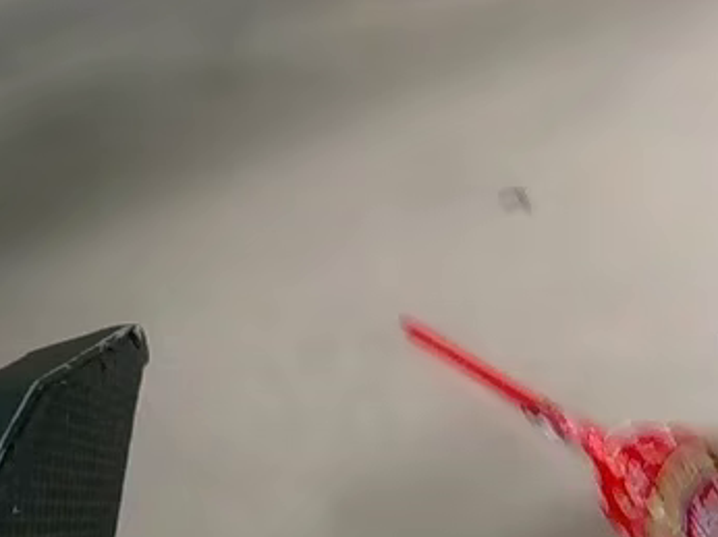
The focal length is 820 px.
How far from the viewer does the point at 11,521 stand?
0.212 feet

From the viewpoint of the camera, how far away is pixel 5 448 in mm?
66

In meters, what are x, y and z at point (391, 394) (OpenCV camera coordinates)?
(0.007, 0.028, 0.181)

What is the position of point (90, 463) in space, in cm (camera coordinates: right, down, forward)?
(-2.7, 2.0, 8.2)

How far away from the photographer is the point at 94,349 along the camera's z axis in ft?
0.283

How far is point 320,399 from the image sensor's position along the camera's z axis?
0.182 meters

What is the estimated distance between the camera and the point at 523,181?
227mm

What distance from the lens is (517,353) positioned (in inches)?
7.17

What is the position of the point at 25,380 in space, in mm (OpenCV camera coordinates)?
(-30, 10, 74)

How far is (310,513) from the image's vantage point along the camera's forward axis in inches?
6.21

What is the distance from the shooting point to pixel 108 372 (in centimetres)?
9.0

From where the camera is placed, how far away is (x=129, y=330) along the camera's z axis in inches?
3.81
